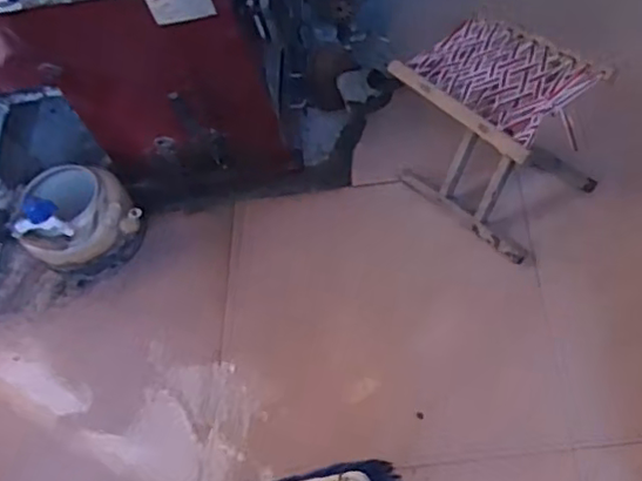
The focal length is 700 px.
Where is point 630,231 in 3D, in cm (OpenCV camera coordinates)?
(64.1, -1.7, 136.4)

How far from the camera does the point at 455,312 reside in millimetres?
1383

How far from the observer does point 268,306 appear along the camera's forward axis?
1.423 meters

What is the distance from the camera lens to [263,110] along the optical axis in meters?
1.475

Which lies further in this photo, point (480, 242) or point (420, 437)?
point (480, 242)

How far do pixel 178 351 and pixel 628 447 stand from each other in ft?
3.515

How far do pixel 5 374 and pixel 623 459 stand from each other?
1.121m

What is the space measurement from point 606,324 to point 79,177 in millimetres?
1033

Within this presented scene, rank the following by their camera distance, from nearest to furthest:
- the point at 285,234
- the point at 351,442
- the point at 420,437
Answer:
the point at 420,437 → the point at 351,442 → the point at 285,234

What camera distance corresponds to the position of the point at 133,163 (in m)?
1.665

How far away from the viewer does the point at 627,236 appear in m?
1.359

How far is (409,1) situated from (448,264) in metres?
0.716

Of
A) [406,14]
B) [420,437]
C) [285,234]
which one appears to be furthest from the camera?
[406,14]

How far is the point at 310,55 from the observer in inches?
65.55

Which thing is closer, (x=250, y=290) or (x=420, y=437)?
(x=420, y=437)

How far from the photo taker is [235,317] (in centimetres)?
141.7

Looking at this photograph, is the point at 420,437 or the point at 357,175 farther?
the point at 357,175

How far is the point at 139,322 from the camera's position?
1683 mm

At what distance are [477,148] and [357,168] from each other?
0.936 feet

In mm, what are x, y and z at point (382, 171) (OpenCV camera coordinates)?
(141, -150, 1526)

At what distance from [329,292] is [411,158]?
34.2 cm

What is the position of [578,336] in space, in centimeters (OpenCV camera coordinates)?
(48.4, 18.0, 125.4)

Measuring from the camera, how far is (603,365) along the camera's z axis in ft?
3.984
